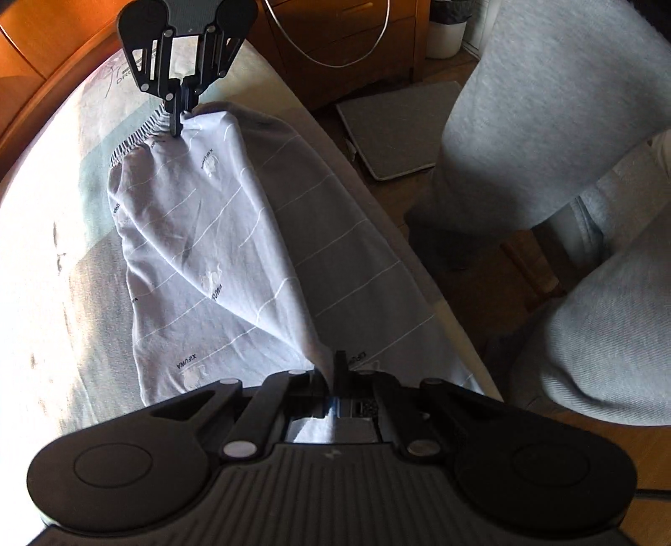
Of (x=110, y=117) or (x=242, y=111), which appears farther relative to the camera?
(x=110, y=117)

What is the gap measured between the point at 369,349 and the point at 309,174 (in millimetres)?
147

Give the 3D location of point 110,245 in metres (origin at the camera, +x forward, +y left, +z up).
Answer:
(0.269, 0.234, 0.040)

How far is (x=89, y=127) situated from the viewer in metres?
0.332

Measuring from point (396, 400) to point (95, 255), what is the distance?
0.340 meters

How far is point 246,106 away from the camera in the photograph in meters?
0.282

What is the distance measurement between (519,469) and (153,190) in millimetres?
318

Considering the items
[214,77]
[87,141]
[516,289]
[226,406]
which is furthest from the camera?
[516,289]

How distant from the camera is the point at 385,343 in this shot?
212 millimetres

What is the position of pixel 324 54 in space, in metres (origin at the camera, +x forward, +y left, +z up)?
(0.691, 0.021, 0.625)

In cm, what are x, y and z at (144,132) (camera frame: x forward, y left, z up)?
(29.0, 22.3, 17.9)

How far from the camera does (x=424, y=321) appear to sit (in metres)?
0.213

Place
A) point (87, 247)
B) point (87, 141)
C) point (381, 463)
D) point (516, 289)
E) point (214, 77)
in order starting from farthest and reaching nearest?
1. point (516, 289)
2. point (87, 141)
3. point (87, 247)
4. point (214, 77)
5. point (381, 463)

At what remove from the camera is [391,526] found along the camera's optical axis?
3.8 centimetres

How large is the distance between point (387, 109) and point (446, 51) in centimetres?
42.4

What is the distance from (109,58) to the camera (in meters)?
0.386

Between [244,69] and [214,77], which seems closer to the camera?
[214,77]

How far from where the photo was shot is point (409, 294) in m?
0.218

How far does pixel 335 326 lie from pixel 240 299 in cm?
6.8

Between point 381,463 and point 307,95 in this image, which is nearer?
point 381,463

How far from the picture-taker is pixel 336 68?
2.490 ft

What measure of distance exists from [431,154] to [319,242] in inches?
30.75

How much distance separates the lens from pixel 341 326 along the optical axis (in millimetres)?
217
